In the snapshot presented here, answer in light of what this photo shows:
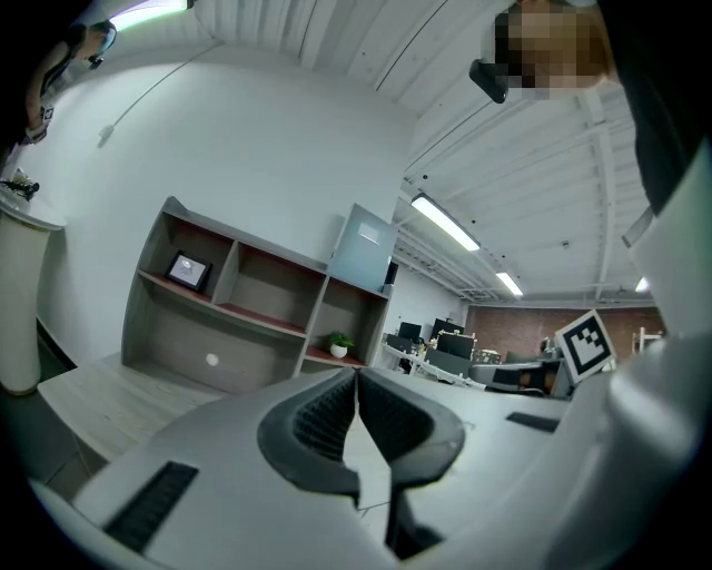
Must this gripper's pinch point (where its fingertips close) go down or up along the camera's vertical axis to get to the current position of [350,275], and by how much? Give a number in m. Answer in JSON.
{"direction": "up", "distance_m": 0.087}

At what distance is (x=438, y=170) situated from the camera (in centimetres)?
164.0

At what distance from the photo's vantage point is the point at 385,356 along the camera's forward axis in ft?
12.990

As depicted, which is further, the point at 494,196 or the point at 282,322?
the point at 494,196

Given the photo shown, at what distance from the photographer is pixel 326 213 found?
727mm

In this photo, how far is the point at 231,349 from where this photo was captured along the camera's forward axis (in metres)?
0.537

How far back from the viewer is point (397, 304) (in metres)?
4.196

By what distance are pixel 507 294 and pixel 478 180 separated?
12.798ft

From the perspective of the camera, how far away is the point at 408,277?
4.359m

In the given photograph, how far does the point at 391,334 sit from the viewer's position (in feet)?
12.273

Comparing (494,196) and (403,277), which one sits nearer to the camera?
(494,196)

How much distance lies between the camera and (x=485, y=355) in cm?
190.2

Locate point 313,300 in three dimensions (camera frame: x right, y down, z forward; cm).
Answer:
(-17.2, 6.4, 66.6)

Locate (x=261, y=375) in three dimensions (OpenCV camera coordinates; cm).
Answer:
(-37.6, 36.9, 57.5)

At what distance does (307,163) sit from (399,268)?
151.39 inches

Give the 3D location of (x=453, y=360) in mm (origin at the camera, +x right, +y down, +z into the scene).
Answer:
(1474, 1147, 2192)

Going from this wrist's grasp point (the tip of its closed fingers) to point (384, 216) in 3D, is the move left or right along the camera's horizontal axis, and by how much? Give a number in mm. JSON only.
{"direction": "right", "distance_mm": 146}

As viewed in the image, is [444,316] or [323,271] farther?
[444,316]

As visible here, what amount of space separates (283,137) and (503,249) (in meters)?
3.566

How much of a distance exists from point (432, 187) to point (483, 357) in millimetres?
2449

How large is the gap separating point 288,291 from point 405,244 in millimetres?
3432

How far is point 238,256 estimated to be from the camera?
0.505 metres

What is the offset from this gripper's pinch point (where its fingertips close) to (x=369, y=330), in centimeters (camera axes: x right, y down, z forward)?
(5.2, 13.9, 57.4)

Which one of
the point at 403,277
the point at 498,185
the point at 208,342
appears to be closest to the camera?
the point at 208,342

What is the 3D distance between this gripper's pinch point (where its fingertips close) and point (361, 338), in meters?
0.636

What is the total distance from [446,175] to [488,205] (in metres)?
0.738

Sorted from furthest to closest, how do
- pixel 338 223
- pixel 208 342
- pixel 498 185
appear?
pixel 498 185, pixel 338 223, pixel 208 342
